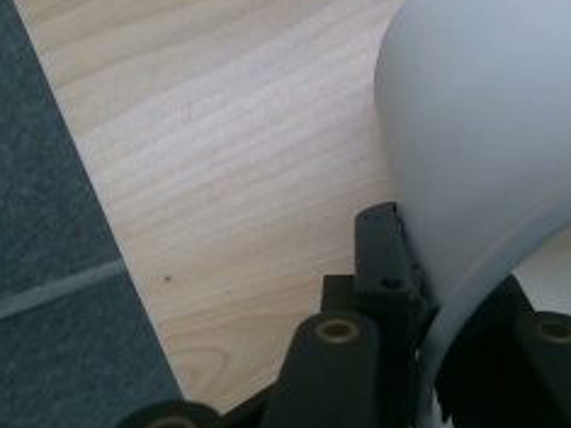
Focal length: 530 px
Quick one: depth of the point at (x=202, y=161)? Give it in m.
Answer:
It's about 0.205m away.
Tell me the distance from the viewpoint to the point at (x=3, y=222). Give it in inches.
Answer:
Roughly 39.0in.
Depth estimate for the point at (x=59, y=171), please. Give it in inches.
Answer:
About 37.8in from the camera.
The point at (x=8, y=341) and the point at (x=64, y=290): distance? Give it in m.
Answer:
About 0.147m, straight-line.
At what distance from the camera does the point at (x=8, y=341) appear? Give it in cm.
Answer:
About 102.1cm.
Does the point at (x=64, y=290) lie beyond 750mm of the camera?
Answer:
Yes.
